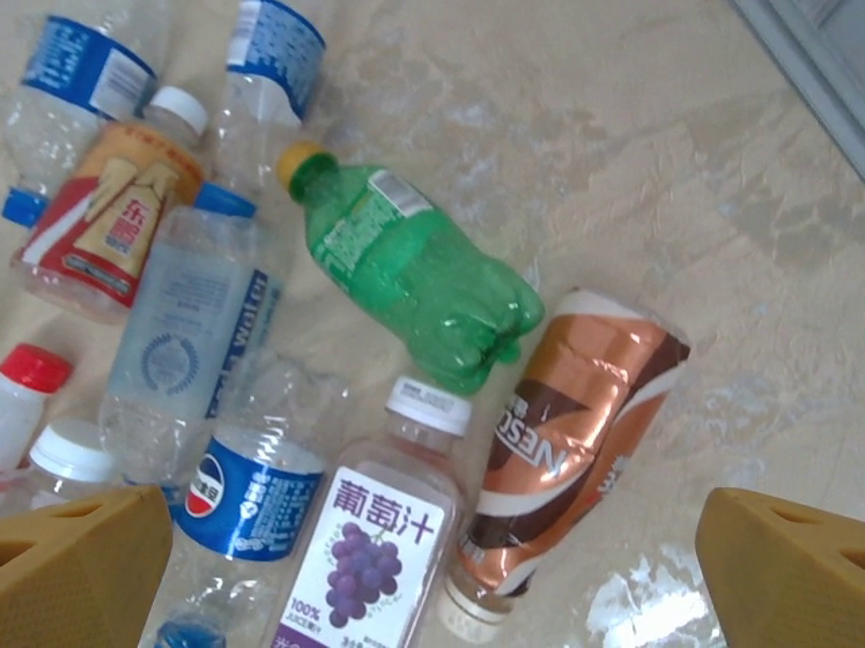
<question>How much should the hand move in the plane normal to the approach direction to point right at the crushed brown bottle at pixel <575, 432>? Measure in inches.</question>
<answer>The in-plane displacement from the gripper axis to the crushed brown bottle at pixel <575, 432> amounts to 2.2 inches right and 2.5 inches down.</answer>
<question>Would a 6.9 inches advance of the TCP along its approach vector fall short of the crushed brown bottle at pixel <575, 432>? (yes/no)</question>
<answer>No</answer>
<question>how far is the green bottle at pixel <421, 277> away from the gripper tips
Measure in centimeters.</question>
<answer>That's about 14.6 centimeters.</answer>
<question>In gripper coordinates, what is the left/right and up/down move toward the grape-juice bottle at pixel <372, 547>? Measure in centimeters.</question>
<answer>The alignment correction needed for the grape-juice bottle at pixel <372, 547> in the gripper's frame is 2.7 centimeters left and 12.3 centimeters down.</answer>
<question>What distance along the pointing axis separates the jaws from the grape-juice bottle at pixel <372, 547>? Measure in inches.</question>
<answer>3.8 inches or so.</answer>
